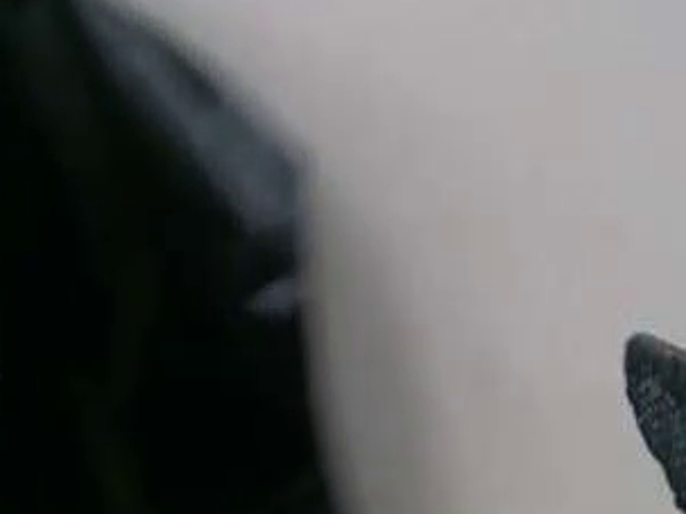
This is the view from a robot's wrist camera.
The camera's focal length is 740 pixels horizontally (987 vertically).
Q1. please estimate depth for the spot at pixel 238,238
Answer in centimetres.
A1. Its depth is about 29.8 cm.

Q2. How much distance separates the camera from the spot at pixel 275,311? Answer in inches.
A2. Roughly 12.0 in from the viewpoint.

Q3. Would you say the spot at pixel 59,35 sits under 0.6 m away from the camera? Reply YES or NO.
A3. YES.

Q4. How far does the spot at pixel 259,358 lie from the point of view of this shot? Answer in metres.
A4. I'd estimate 0.321 m.

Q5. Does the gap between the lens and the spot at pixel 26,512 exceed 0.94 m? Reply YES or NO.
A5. NO.

